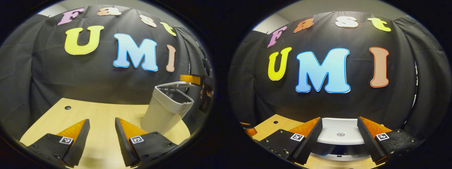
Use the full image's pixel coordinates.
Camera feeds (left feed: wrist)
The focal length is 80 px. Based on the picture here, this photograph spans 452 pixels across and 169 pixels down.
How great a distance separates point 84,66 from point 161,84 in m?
0.689

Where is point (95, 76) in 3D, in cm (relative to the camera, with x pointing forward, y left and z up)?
(59.4, 14.1, 7.3)

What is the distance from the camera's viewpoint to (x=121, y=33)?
487 millimetres

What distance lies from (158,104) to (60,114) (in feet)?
2.197

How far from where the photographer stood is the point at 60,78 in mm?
574

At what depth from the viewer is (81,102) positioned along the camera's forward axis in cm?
67.5

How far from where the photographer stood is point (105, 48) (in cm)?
52.9

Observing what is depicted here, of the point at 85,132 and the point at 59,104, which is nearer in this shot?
the point at 85,132

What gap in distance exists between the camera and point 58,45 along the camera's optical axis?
0.469 m

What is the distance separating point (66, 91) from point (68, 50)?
436mm

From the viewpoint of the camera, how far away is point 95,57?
1.791ft

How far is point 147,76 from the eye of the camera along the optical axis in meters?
0.618

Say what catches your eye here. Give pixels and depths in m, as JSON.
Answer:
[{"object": "white desktop bin", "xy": [162, 113], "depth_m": 0.274}, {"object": "wooden table", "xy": [92, 113], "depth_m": 0.549}]

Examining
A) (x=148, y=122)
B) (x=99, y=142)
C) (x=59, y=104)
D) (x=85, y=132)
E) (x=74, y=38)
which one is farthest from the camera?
(x=59, y=104)

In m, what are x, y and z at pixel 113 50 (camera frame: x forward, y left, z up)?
(0.537, -0.015, 0.307)

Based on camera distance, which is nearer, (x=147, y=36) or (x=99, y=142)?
(x=99, y=142)

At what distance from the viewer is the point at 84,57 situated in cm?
53.7

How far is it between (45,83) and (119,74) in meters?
0.783
